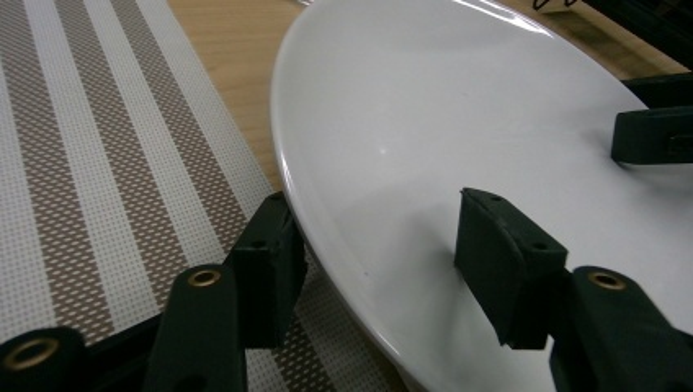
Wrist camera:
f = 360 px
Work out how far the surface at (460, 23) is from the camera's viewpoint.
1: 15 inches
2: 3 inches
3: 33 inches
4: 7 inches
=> 4
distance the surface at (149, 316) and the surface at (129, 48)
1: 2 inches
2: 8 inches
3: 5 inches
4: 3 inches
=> 3
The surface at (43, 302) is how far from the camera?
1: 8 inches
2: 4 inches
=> 2
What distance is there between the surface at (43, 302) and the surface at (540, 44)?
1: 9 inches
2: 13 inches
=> 1
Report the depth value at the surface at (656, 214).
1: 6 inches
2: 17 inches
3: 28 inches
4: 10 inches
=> 1
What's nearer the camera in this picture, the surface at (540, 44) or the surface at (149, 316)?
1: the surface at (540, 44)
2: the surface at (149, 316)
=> 2
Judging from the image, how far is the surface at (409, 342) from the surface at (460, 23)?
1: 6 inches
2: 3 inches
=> 1
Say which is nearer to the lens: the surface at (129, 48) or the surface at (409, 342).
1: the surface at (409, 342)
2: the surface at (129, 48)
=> 1
